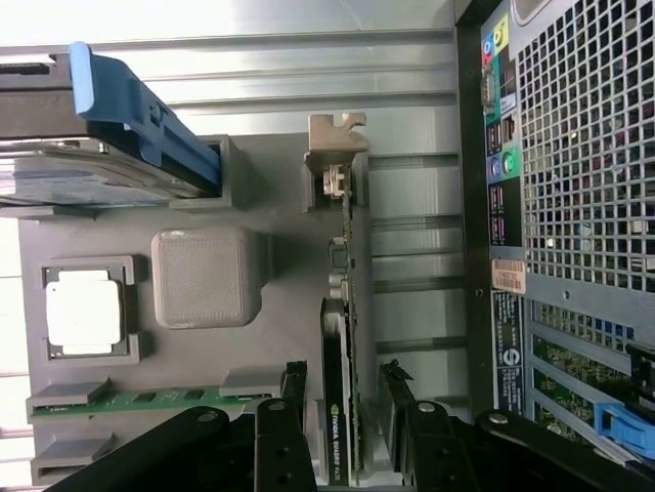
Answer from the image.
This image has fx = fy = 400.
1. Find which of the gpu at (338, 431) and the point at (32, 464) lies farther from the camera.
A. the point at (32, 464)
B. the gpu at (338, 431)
A
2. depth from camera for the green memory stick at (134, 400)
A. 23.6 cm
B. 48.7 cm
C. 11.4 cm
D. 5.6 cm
A
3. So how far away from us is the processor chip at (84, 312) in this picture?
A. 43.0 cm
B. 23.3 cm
B
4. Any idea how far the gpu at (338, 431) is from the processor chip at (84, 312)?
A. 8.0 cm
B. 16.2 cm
B
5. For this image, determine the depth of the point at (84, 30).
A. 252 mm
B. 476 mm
A
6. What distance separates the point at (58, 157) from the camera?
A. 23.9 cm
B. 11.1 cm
B
